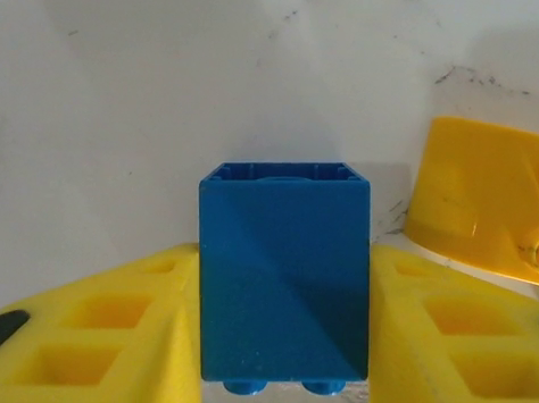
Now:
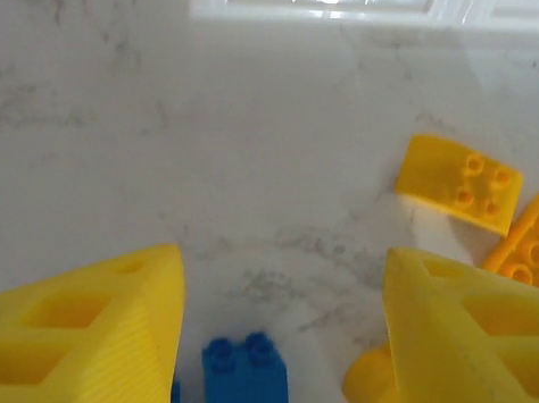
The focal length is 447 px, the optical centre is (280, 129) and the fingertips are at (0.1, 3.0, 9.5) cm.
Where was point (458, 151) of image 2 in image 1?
[533, 149]
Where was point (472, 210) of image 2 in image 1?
out of view
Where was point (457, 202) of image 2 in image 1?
[535, 266]
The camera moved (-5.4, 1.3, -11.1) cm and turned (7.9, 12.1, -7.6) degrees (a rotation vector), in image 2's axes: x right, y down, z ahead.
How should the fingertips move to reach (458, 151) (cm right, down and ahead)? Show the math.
Match in image 1: (533, 149)
Lens distortion: small
Corrected for the turn = (533, 149) rotated by (-7.9, -12.1, 7.6) degrees = (416, 232)
Parallax in y = 232 - 151 = 81 px
Pixels from centre = 232 - 129 = 103 px
Depth = (focal length * move down - pixels from centre * move ahead) / parallax = (447 * 1.3 - 103 * (-11.1)) / 81 = (581.1 - (-1143.3)) / 81 = 1724.4 / 81 = 21.3 cm
Right of the camera = (x - centre x) * depth / focal length = (458 - 280) * 21.3 / 447 = 8.5 cm
Down from the camera = (y - centre y) * depth / focal length = (151 - 129) * 21.3 / 447 = 1.0 cm
From the fingertips = (right, down, depth) - fingertips = (8.5, 1.0, 21.3) - (0.1, 3.0, 9.5) = (8.4, -2.0, 11.8) cm
Between the fingers? no
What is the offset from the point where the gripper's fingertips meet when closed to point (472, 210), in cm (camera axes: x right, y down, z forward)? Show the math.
Match in image 1: out of view, so can't triangulate
Estimated depth ~ 21.0 cm
Right of the camera = (x - centre x) * depth / focal length = (472 - 280) * 21.0 / 447 = 9.0 cm
Down from the camera = (y - centre y) * depth / focal length = (210 - 129) * 21.0 / 447 = 3.8 cm
From the fingertips = (right, down, depth) - fingertips = (9.0, 3.8, 21.0) - (0.1, 3.0, 9.5) = (8.9, 0.8, 11.5) cm
Between the fingers? no
